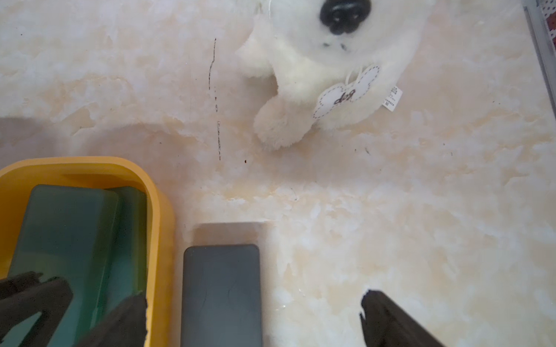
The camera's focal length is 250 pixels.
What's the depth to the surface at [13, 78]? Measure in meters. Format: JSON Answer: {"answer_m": 0.280}
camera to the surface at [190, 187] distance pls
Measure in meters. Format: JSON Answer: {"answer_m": 0.257}
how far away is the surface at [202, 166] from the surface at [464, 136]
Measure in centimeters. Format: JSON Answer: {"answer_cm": 27.7}
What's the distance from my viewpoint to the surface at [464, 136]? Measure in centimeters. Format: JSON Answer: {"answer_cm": 28.2}
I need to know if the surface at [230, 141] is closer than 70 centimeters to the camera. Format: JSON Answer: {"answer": true}
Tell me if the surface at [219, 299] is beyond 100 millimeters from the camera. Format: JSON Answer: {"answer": true}
